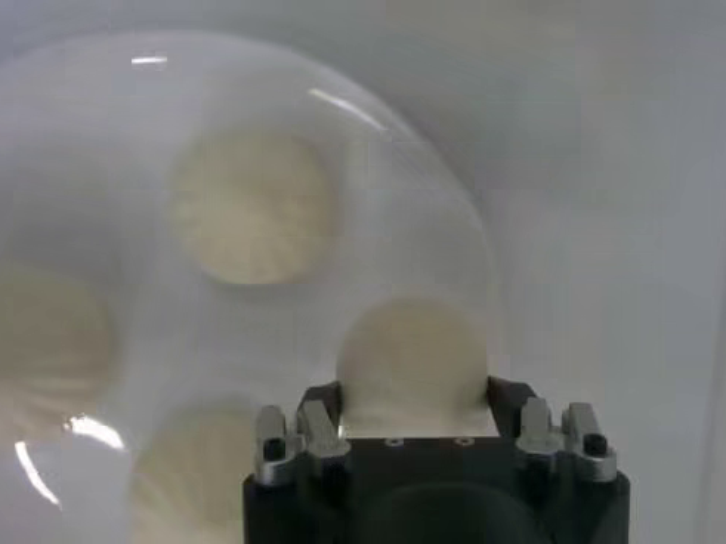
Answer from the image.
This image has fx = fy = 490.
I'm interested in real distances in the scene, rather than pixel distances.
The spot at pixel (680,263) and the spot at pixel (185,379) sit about 13.2 inches from each other.
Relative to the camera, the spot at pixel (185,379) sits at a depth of 10.0 inches.
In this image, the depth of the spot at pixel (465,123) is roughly 11.6 inches.
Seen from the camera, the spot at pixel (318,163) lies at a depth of 10.3 inches.
